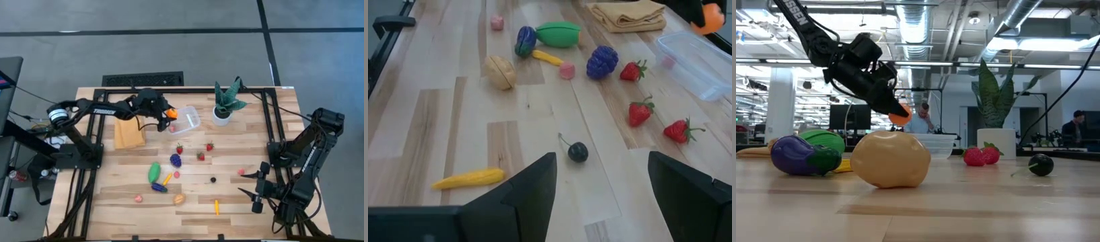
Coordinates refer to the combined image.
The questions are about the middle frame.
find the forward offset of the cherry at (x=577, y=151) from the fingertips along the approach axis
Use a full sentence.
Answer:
In the pointing direction, the distance still to close between the jaws and the cherry at (x=577, y=151) is 5.3 inches.
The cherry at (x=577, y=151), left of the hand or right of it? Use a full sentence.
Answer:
In the photo, the cherry at (x=577, y=151) is found to the left of the gripper.
